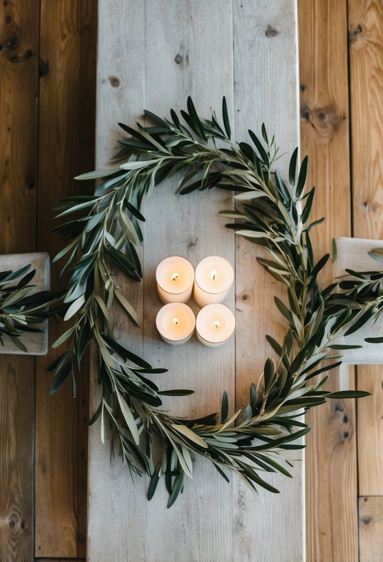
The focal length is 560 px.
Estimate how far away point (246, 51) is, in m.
0.808
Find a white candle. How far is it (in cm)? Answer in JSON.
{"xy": [212, 280], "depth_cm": 74.8}
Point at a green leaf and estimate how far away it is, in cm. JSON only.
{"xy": [128, 418], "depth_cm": 73.0}
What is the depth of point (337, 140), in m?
0.994
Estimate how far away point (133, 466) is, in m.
0.746
